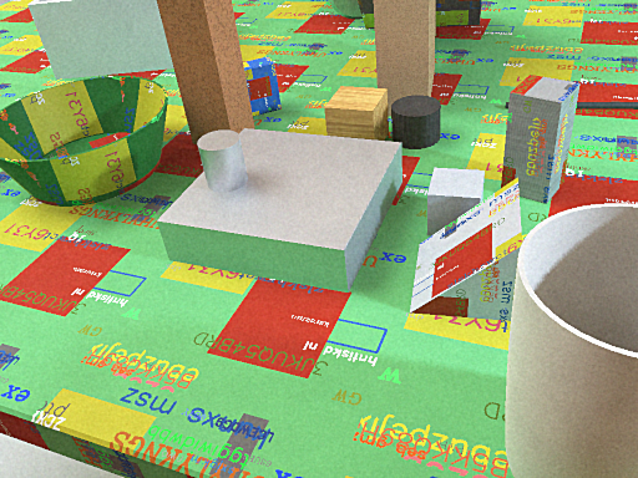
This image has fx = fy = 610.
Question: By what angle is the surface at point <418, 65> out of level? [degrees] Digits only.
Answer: 90

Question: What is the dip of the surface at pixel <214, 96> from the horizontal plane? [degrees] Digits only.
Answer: 90

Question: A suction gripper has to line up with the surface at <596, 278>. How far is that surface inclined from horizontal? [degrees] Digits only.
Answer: 89

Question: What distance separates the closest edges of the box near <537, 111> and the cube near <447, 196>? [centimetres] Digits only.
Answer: 2.8

